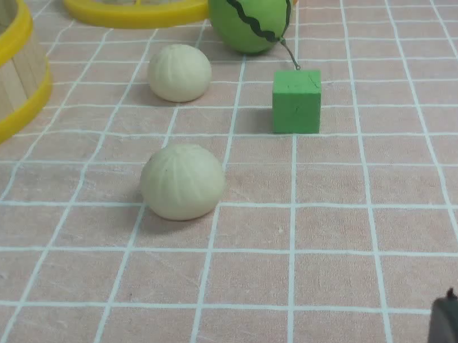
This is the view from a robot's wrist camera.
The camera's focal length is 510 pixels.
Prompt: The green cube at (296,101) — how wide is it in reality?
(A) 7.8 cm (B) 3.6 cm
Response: B

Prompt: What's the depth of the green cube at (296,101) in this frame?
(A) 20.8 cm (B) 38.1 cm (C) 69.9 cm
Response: B

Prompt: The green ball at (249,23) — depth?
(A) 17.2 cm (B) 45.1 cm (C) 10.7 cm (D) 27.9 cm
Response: B

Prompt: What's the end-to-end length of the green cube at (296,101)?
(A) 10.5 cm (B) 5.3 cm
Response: B

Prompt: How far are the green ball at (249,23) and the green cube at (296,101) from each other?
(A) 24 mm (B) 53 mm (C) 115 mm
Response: C

